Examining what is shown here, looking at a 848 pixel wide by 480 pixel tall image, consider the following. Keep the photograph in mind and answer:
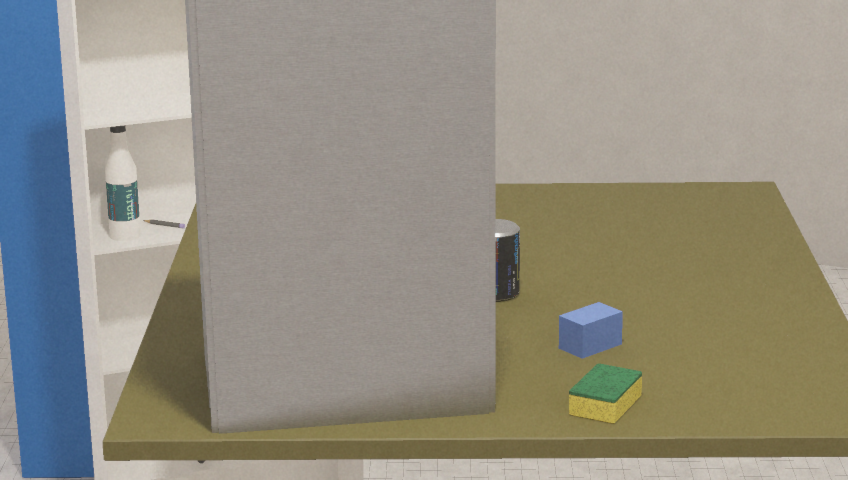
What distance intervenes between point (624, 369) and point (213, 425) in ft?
1.81

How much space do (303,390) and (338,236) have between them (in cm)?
21.4

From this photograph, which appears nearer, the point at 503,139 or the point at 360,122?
the point at 360,122

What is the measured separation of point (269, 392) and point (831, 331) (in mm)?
847

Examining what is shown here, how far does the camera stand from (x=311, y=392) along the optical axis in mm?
2424

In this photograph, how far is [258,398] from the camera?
2416 mm

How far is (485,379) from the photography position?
2454 mm

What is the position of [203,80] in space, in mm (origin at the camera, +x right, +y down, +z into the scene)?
(-266, -192, 2265)

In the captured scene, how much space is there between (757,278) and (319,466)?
1.46m

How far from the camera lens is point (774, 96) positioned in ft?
18.08

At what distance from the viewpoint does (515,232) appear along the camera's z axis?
281.9cm

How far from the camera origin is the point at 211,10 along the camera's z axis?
2.24 m

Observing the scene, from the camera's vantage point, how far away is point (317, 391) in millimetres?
2425

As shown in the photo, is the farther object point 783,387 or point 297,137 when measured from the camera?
point 783,387

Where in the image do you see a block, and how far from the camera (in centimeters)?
[590, 330], 263.4 centimeters

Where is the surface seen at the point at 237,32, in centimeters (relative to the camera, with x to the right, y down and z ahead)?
(-22.3, -24.8, 225.2)

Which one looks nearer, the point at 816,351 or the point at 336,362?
the point at 336,362

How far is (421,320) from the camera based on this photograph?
241.3 cm
